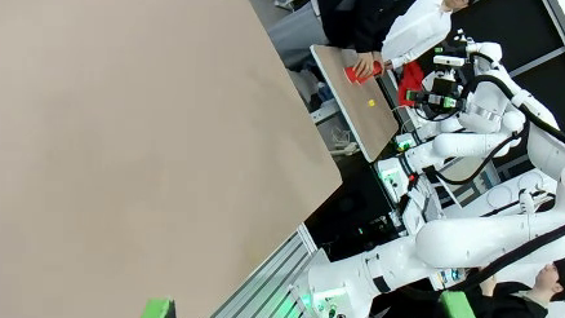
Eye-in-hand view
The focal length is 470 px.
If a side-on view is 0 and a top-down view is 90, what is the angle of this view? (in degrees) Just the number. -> 23
